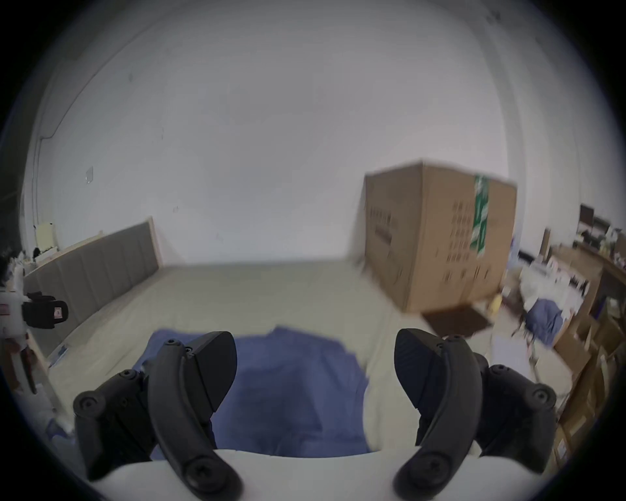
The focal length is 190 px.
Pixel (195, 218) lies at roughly 106.6 centimeters from the camera.
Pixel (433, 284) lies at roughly 54.4 centimeters from the camera.
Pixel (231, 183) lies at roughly 100.9 centimeters from the camera.
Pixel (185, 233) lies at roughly 109.4 centimeters from the camera.
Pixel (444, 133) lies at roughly 88.1 centimeters from the camera.
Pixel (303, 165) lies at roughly 99.3 centimeters from the camera.
